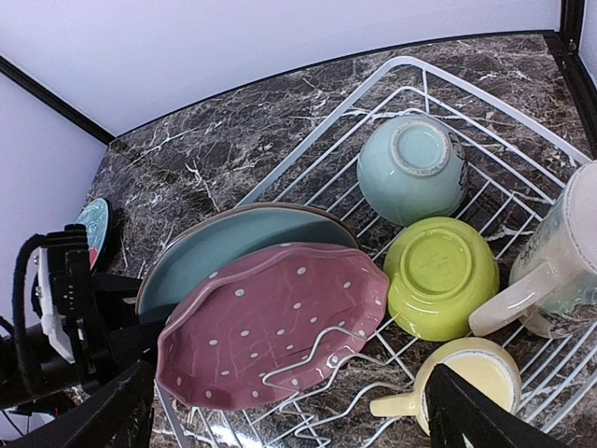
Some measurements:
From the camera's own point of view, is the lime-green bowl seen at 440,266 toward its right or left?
Right

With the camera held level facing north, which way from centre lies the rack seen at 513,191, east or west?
East

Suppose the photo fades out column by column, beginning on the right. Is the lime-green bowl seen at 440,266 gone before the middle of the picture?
Yes

